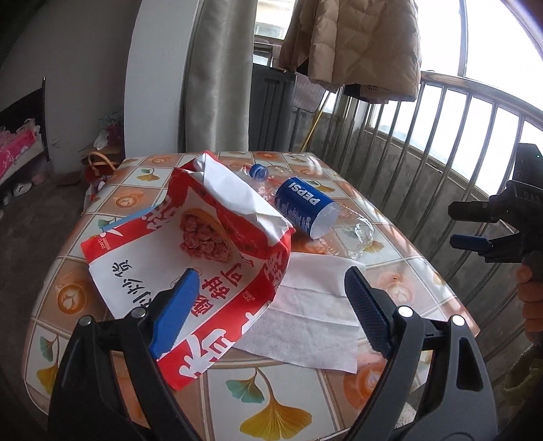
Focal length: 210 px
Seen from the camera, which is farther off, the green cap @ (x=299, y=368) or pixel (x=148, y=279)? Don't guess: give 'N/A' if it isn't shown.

N/A

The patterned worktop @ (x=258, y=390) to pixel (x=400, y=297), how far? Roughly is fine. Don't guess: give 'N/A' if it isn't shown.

Taking depth into account, the patterned worktop @ (x=258, y=390) and pixel (x=400, y=297) are 209 mm apart.

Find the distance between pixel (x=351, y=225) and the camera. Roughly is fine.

The image puts pixel (x=351, y=225) at a depth of 353 mm.

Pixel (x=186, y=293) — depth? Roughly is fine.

Pixel (x=186, y=293) has a depth from the camera of 91 mm.

